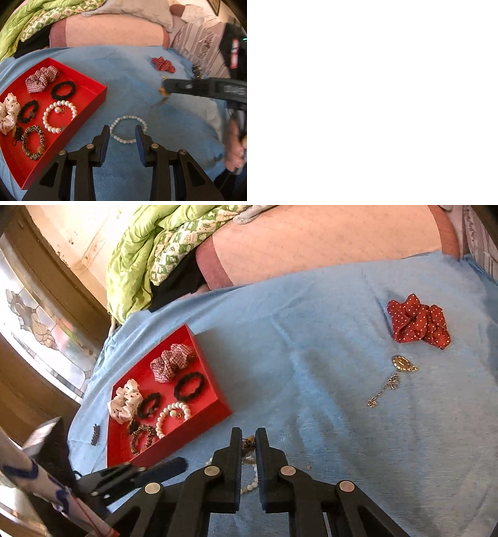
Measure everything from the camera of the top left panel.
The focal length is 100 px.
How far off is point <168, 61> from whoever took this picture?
32cm.
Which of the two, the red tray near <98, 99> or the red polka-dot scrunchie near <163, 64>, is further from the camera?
The red polka-dot scrunchie.
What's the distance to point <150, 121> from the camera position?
18cm.
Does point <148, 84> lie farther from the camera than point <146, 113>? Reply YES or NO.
YES.
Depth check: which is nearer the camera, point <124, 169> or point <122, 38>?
Point <124, 169>.
